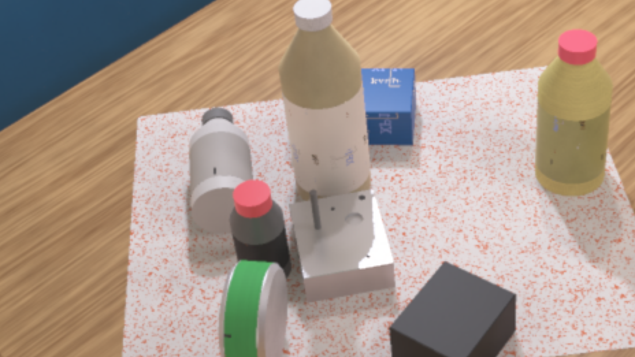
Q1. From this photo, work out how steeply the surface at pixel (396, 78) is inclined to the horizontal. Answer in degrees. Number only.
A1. 0

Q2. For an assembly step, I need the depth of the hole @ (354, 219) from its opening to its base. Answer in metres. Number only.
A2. 0.003

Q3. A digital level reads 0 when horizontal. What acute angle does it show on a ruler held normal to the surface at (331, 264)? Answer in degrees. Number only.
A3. 90

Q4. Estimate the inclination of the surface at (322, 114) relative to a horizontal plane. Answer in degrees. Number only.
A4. 90

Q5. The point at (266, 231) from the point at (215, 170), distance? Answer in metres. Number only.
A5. 0.098

